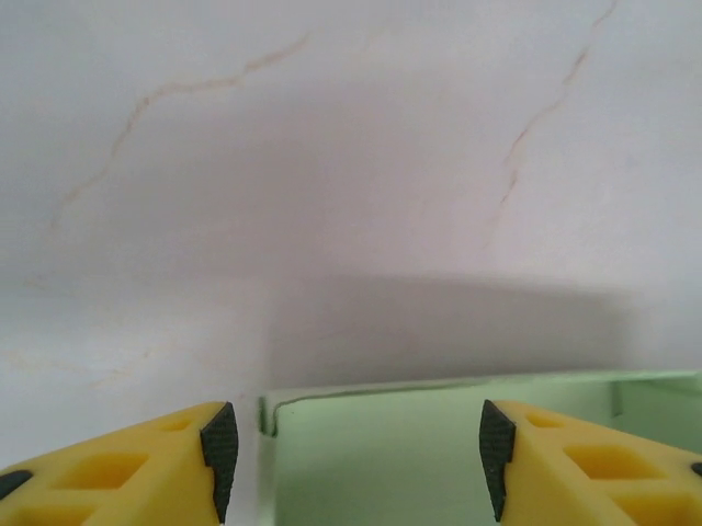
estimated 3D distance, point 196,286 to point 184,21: 0.113 m
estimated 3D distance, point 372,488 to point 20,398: 0.146 m
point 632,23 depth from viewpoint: 0.189 m
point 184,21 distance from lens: 0.182 m
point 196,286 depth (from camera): 0.176 m
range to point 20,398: 0.171 m
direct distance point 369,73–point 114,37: 0.109 m
